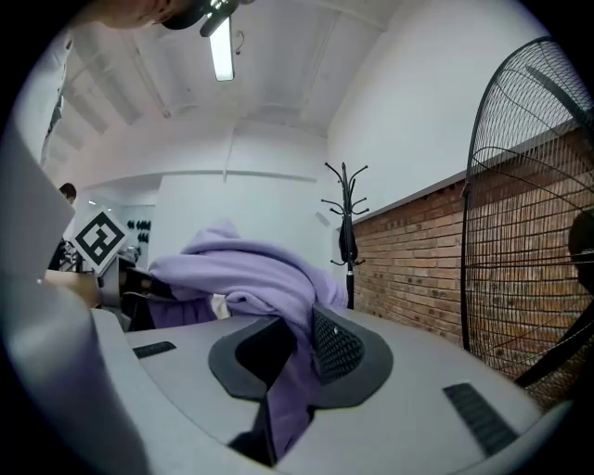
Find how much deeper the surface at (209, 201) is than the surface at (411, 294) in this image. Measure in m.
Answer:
0.81 metres
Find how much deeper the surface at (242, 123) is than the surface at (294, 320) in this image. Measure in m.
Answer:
1.64 metres
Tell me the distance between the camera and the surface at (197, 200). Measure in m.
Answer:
1.50 metres
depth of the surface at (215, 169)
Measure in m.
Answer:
1.57 metres
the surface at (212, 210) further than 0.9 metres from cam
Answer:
Yes
